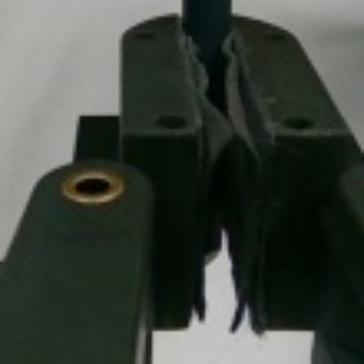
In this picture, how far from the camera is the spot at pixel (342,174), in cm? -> Roughly 8.2 centimetres from the viewpoint.
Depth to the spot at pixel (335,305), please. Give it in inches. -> About 3.3 inches.
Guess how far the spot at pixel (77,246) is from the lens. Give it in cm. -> It's roughly 6.9 centimetres from the lens.
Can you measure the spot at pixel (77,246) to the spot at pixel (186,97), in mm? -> I get 30 millimetres.
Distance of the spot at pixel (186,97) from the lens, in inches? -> Approximately 3.6 inches.
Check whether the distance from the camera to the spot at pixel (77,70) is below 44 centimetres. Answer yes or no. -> Yes.
